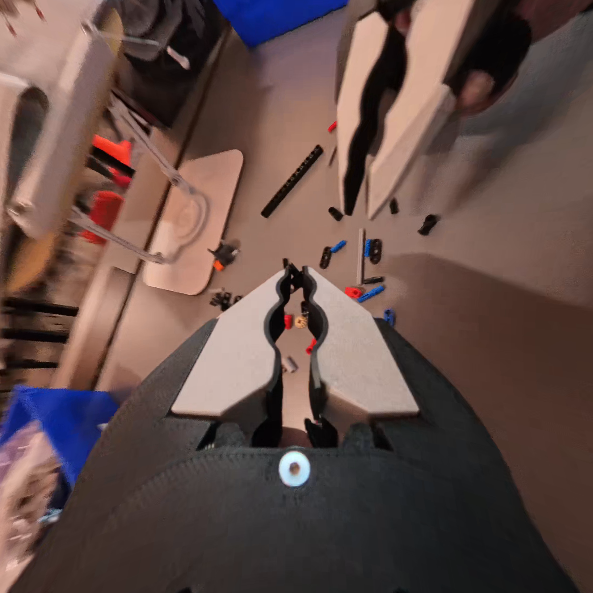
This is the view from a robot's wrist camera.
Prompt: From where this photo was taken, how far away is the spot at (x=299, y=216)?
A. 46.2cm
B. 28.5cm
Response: B. 28.5cm

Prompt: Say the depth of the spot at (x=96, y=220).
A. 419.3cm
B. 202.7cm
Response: B. 202.7cm

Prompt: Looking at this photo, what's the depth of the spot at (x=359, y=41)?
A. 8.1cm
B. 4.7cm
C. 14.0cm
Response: C. 14.0cm

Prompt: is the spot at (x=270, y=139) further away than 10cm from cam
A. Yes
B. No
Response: A. Yes

